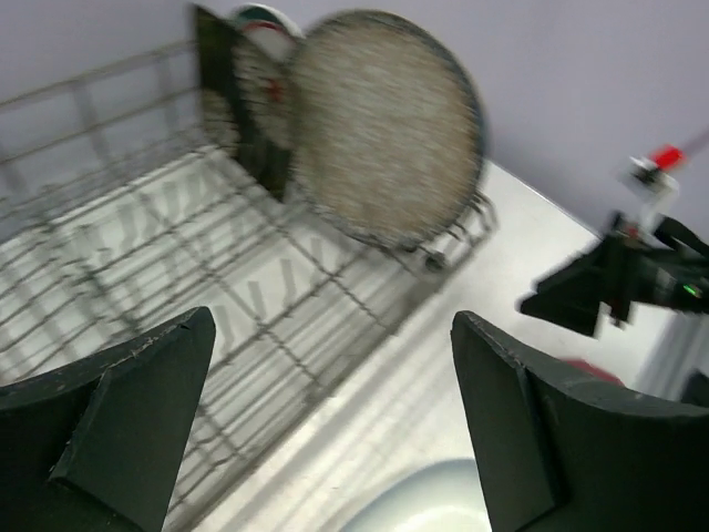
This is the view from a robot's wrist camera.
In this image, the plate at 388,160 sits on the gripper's right.
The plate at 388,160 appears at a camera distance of 51.2 centimetres.
